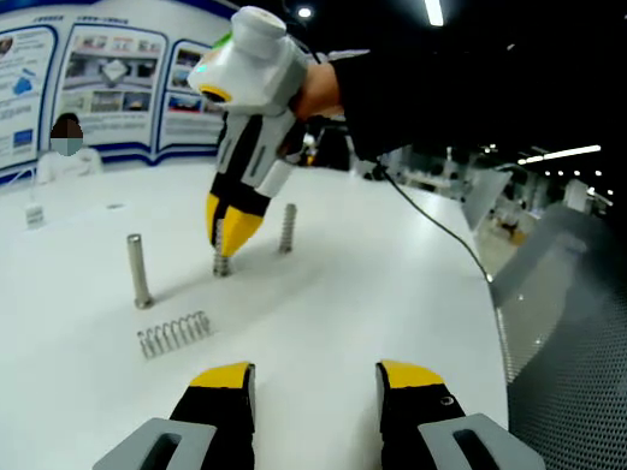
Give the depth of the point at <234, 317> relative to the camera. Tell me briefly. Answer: 18.0 cm.
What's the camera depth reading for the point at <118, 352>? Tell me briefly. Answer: 11.5 cm or so.
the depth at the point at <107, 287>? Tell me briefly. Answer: About 17.0 cm from the camera.
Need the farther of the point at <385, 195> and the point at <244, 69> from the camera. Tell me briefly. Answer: I think the point at <385, 195>.
